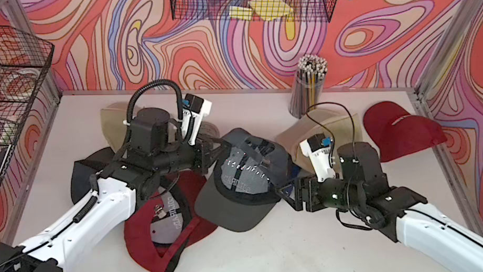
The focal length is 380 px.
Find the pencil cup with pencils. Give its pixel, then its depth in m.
(309, 80), 1.046 m
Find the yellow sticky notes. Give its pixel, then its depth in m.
(268, 6), 0.923 m
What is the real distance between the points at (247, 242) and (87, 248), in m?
0.481
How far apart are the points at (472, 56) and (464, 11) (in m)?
0.123
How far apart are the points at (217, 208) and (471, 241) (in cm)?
51.4
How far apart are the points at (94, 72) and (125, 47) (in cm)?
14.1
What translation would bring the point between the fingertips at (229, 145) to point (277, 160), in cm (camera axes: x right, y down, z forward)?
10.2, 3.4, 2.2
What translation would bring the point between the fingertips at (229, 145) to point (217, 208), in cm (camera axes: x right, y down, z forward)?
-2.7, 15.1, 8.8
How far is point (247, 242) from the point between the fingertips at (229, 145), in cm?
26.4
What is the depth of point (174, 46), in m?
1.148
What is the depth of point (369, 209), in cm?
63.0
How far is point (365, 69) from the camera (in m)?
1.221
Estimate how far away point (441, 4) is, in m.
1.040
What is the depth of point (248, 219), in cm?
91.8
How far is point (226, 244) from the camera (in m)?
0.914
